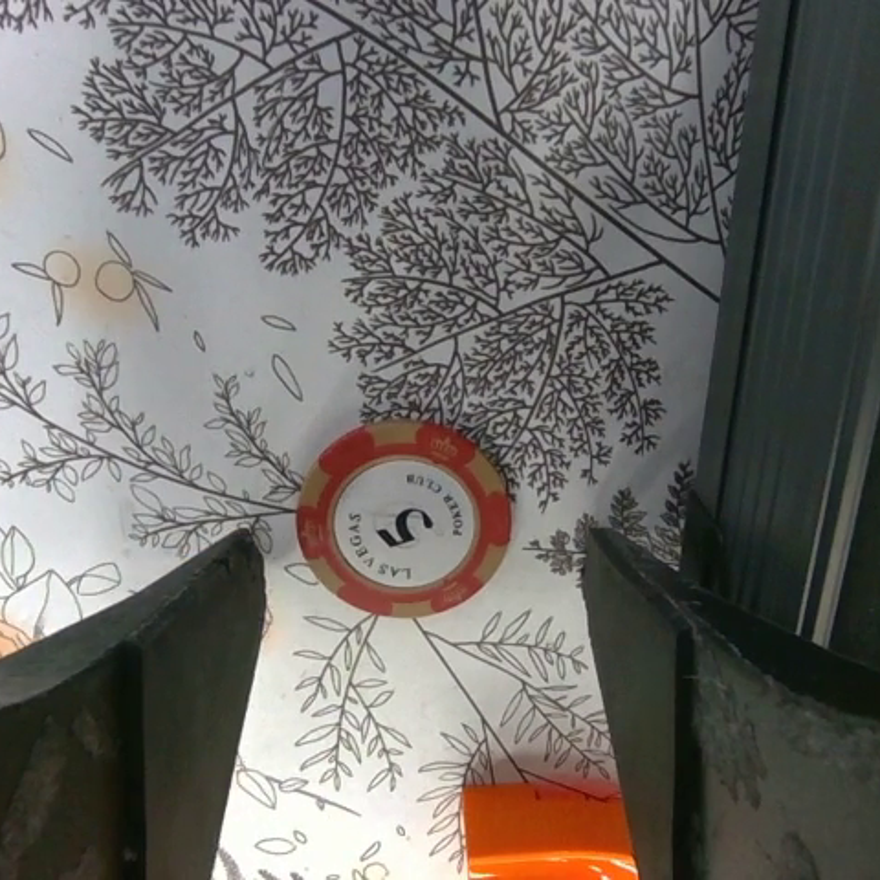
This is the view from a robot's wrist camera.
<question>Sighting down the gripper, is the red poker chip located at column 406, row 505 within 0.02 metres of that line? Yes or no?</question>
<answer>yes</answer>
